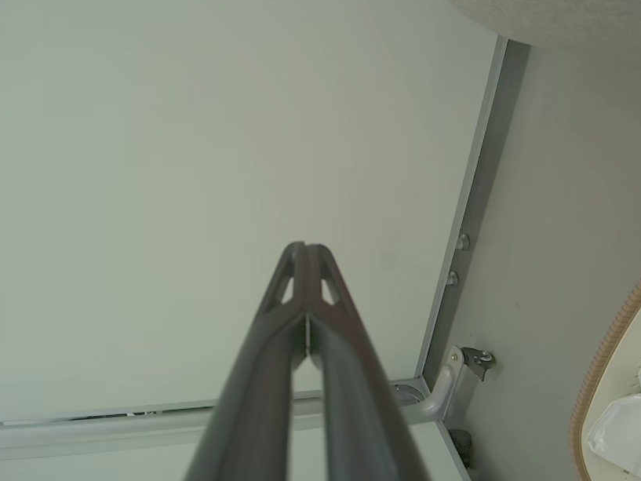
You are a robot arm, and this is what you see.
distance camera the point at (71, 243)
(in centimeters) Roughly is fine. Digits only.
71

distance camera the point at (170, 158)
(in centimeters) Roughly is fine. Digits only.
67

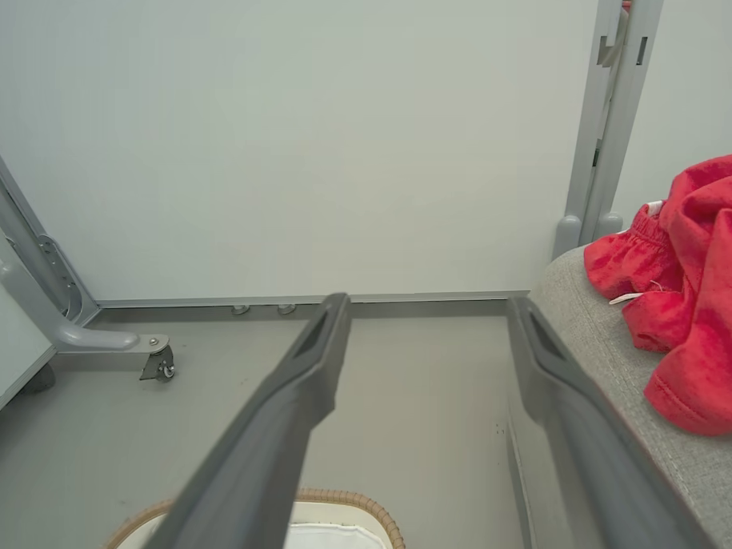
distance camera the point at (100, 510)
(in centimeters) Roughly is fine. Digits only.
59

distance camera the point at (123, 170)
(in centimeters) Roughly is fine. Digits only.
74

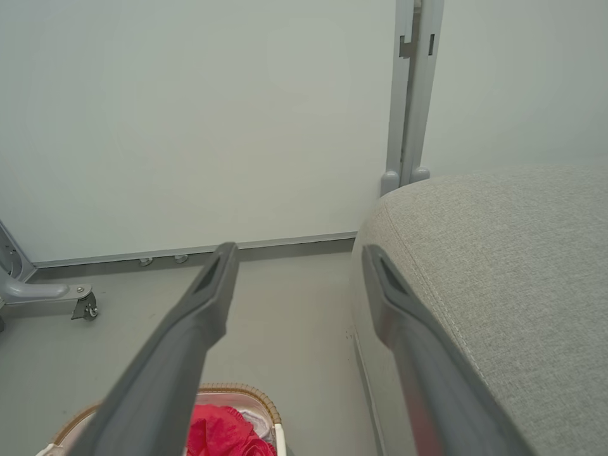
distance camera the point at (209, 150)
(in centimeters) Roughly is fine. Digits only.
69

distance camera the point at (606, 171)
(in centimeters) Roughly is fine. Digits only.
39

